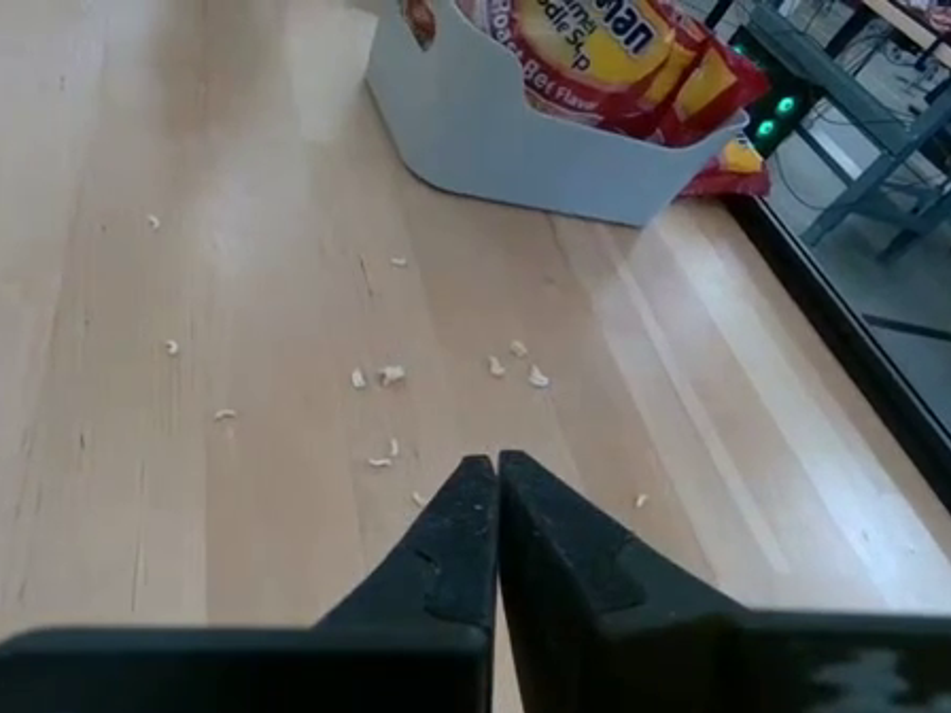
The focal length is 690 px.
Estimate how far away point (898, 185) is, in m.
3.339
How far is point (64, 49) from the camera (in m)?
0.311
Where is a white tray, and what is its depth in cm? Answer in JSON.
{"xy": [489, 149], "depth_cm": 35.4}
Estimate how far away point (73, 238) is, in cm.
24.2
